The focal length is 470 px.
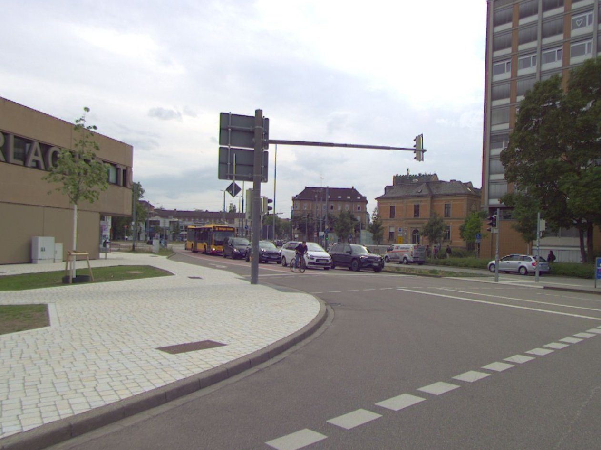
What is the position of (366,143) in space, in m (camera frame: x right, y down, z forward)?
(2.71, -3.23, 19.59)

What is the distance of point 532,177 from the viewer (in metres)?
42.8

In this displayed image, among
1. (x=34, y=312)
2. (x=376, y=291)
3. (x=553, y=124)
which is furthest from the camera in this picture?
(x=553, y=124)

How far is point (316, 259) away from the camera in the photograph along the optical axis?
2786 centimetres

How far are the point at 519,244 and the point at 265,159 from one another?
48335 mm

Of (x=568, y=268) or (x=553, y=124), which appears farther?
(x=553, y=124)

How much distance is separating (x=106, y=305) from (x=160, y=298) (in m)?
1.53

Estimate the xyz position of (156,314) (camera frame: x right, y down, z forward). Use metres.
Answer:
(-2.88, 1.72, 9.30)

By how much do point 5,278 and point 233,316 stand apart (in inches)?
468

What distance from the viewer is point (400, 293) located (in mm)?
14379

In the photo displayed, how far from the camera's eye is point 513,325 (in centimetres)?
896

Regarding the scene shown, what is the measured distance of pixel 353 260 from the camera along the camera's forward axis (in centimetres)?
2873

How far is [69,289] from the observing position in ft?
43.2

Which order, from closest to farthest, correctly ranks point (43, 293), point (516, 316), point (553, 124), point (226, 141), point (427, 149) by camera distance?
point (516, 316) → point (43, 293) → point (226, 141) → point (427, 149) → point (553, 124)

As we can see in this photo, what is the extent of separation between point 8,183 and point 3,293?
11826 mm

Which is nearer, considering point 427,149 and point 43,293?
point 43,293

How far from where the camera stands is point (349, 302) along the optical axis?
1218 centimetres

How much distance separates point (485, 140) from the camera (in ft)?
240

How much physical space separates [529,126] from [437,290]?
1315 inches

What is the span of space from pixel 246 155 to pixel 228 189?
1370 millimetres

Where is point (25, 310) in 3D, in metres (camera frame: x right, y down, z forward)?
(-5.81, 1.74, 9.71)

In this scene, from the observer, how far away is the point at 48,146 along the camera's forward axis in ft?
80.3

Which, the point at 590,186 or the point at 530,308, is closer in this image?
the point at 530,308
